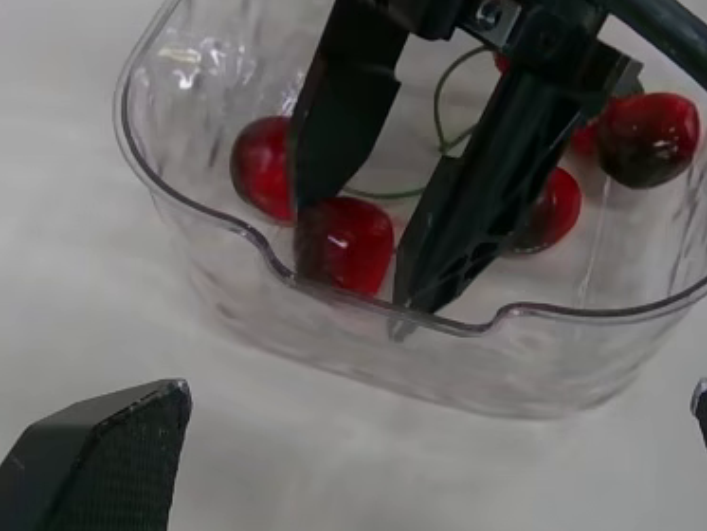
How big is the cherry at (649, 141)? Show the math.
True span ≈ 2.9 cm
Opposite edges: (598, 141), (698, 141)
Span in the image = 698 - 598 = 100 px
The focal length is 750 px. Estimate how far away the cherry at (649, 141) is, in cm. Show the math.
Depth = focal length × true span / span in the image = 750 × 2.9 / 100 = 21.8 cm
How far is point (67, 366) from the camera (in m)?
0.221
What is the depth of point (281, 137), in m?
0.218
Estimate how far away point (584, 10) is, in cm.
14.0
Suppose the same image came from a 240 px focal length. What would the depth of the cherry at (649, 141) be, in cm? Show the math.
Depth = focal length × true span / span in the image = 240 × 2.9 / 100 = 7.0 cm
